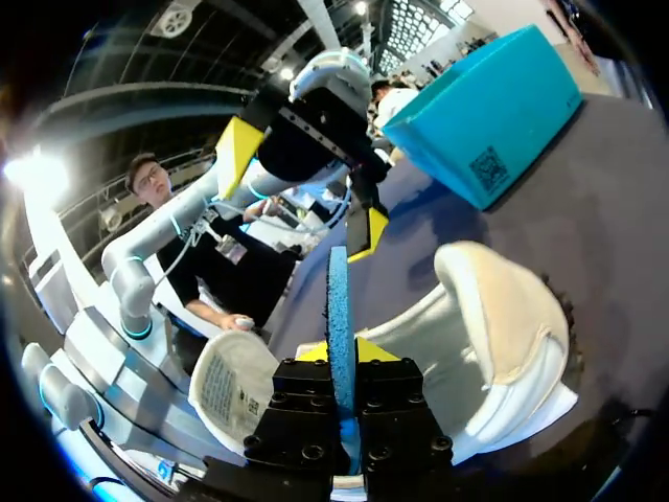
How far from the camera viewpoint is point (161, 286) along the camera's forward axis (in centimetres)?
195.2

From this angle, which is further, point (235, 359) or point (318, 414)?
point (235, 359)

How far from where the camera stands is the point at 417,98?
43.8cm

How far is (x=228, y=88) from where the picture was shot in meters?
3.875

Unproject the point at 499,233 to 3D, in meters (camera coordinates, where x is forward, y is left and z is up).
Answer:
(0.194, -0.159, 0.025)

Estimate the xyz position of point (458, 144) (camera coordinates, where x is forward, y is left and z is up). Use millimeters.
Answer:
(191, -116, 119)

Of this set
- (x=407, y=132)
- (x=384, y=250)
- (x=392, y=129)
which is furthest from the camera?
(x=384, y=250)

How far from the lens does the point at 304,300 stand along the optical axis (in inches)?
23.78

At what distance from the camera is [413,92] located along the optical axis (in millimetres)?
1597

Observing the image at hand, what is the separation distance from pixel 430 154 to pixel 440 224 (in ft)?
0.339

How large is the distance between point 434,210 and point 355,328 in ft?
0.737

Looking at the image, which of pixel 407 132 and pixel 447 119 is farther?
pixel 407 132

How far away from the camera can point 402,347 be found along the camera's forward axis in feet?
0.407

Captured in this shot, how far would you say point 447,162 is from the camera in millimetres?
211

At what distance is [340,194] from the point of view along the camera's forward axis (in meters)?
2.764

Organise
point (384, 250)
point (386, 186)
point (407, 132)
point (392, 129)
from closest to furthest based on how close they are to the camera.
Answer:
1. point (407, 132)
2. point (392, 129)
3. point (384, 250)
4. point (386, 186)

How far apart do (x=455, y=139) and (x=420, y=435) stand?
0.799 feet

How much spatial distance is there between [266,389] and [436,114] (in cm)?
27.5

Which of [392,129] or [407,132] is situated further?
[392,129]

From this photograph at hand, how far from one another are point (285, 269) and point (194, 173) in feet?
21.496

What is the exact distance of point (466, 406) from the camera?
0.376 feet

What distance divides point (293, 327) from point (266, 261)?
19.86 inches

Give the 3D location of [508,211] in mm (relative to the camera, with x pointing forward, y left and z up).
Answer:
(195, -178, 51)
